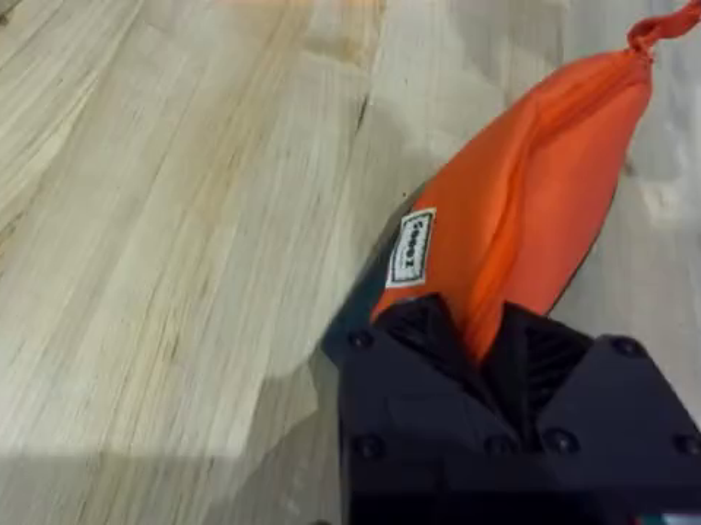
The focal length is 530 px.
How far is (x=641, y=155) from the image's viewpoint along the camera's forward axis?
0.378m

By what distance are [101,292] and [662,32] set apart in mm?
278

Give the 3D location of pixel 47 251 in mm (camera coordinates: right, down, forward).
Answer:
(-131, -5, 225)

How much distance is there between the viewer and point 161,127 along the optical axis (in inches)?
10.57

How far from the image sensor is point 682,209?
1.207ft

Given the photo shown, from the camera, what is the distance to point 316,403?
23.5cm

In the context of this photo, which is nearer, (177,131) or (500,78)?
(177,131)

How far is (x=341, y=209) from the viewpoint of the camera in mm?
282

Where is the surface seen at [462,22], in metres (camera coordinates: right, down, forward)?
(0.078, -0.169, 0.380)

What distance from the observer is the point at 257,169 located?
0.276m

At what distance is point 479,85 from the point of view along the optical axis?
35.7cm

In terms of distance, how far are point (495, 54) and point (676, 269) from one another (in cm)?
18.4

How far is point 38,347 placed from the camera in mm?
208

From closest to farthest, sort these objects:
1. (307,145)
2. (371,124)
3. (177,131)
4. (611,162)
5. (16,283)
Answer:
(16,283) → (611,162) → (177,131) → (307,145) → (371,124)

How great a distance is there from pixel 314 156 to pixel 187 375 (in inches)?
5.33

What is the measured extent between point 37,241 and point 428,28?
0.279 meters

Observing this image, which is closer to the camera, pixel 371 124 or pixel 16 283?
pixel 16 283

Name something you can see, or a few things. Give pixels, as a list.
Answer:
- fabric (529, 190)
